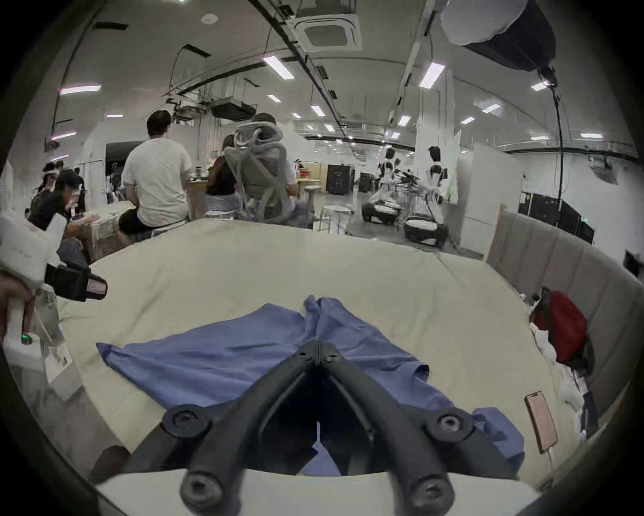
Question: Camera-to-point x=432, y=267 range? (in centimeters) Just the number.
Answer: 76.0

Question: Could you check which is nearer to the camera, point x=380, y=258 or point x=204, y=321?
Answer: point x=204, y=321

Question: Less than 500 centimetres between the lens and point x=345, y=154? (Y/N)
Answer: N

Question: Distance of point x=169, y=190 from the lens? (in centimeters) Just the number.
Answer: 102.6

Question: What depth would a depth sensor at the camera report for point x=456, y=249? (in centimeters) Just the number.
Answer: 258.8

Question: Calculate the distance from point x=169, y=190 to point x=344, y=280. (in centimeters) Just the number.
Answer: 135.3

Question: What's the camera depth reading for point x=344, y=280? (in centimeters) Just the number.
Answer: 61.1

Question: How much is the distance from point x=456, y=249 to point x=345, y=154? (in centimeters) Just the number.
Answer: 600.1

